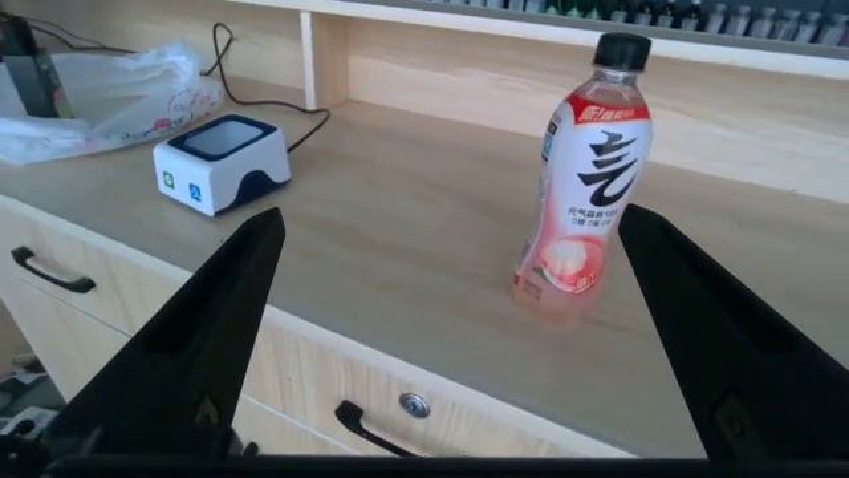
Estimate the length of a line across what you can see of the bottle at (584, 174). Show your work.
Physical size ≈ 18.3 cm
Endpoints: (536, 309), (636, 34)
Apparent size = √((636 - 536)² + (309 - 34)²) = 293 px
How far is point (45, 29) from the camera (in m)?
0.993
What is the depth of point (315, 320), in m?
0.319
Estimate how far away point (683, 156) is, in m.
0.603
